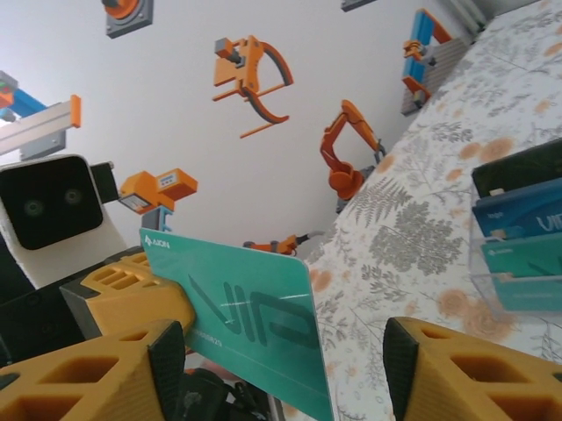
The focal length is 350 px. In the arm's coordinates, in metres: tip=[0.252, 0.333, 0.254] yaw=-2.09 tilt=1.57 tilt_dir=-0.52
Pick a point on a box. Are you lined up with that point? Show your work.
Box: pixel (518, 250)
Where the gripper would land, going straight down: (298, 345)
Gap right in the picture ≈ 0.064 m
Gap up in the picture ≈ 0.160 m
Picture right, in the arm's axes = (cos(yaw), sin(yaw)) = (cos(-2.09), sin(-2.09)) = (-0.496, -0.868)
Picture up, in the arm's axes = (-sin(yaw), cos(yaw)) = (0.868, -0.496)
Move = gap right * picture right + gap up * picture up = 0.064 * (-0.496, -0.868) + 0.160 * (0.868, -0.496) = (0.107, -0.135) m
Goal = tip + move = (0.252, 0.333) + (0.107, -0.135) = (0.359, 0.198) m
Distance to move = sqrt(0.107^2 + (-0.135)^2) = 0.172 m
Lined up (within 0.02 m)? 0.172 >= 0.02, so no
